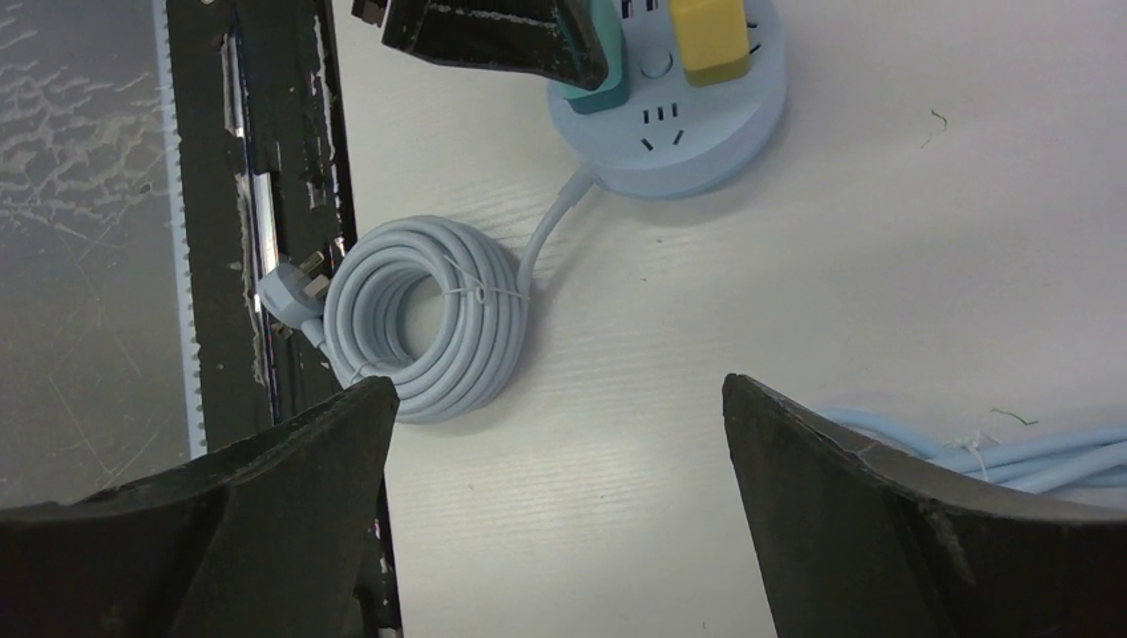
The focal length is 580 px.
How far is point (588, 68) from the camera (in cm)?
22.3
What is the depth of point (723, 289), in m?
0.279
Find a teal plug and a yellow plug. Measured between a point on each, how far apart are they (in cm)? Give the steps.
Teal plug: at (608, 96), depth ≈ 25.2 cm
Yellow plug: at (718, 60), depth ≈ 22.3 cm
Difference across the image ≈ 4.1 cm
Depth difference = 25.2 - 22.3 = 2.9 cm
Distance = √(difference across the image² + depth difference²) = √(4.1² + 2.9²) = 5.0 cm
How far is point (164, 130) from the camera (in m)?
0.381
